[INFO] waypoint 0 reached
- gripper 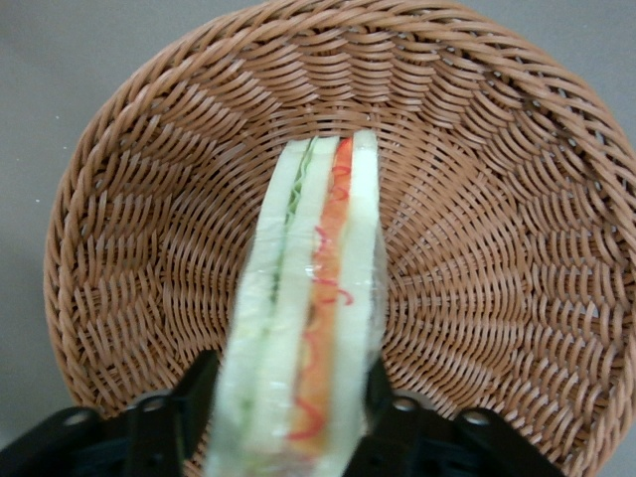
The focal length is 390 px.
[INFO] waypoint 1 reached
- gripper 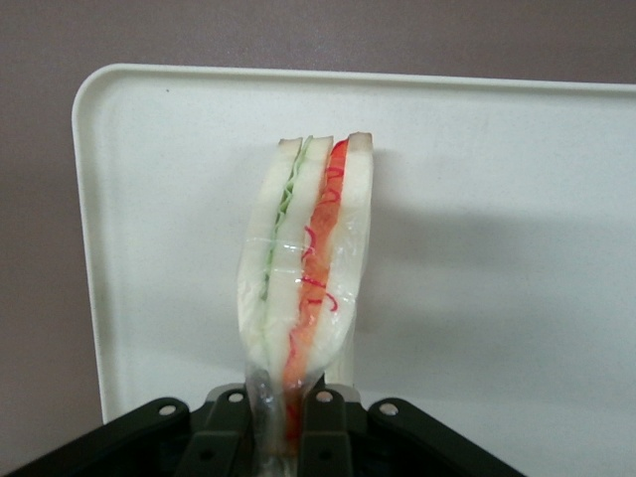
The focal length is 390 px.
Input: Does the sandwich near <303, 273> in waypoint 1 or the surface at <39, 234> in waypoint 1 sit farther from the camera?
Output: the surface at <39, 234> in waypoint 1
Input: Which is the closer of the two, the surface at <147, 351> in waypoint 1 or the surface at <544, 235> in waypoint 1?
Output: the surface at <544, 235> in waypoint 1
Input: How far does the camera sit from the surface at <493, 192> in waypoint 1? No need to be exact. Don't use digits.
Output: twenty-one centimetres
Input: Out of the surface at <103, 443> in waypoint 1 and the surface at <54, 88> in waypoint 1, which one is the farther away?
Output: the surface at <54, 88> in waypoint 1
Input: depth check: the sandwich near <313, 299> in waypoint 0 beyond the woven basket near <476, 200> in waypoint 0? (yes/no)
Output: no
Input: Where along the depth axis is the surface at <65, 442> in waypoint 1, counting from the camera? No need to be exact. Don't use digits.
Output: thirty centimetres
